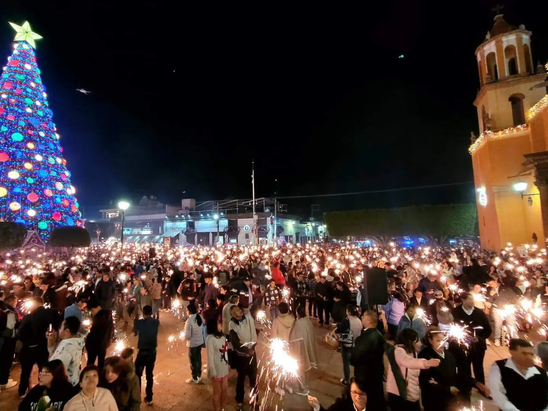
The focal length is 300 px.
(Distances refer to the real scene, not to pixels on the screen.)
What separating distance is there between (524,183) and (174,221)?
43786 mm

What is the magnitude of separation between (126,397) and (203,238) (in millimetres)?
44903

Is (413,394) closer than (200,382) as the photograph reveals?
Yes

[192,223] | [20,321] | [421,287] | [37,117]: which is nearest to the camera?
[20,321]

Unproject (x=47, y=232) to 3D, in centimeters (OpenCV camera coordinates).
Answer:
(-1714, 207, 2134)

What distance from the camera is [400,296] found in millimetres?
7464

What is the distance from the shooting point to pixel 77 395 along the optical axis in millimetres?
2778

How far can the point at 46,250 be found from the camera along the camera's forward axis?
2115 cm

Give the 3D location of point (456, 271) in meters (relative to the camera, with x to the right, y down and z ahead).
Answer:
(7.94, 2.92, 14.17)

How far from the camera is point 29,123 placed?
20921 mm

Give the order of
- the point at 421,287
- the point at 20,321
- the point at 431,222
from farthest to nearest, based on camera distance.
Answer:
the point at 431,222 > the point at 421,287 > the point at 20,321

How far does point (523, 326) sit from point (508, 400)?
724 cm

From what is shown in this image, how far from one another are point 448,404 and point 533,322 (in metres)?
6.54

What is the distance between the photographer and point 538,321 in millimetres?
8444

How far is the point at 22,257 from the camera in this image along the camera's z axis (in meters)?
18.8

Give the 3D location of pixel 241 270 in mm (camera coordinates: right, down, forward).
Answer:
(-1256, 2426, 11155)

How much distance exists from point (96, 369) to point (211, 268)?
10.8 m

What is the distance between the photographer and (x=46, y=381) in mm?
2920

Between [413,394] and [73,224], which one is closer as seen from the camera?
[413,394]

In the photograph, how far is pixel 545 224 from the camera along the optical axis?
644 inches

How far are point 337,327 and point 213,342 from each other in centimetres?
233

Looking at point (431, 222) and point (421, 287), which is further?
point (431, 222)

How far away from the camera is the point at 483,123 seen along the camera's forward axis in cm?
2280
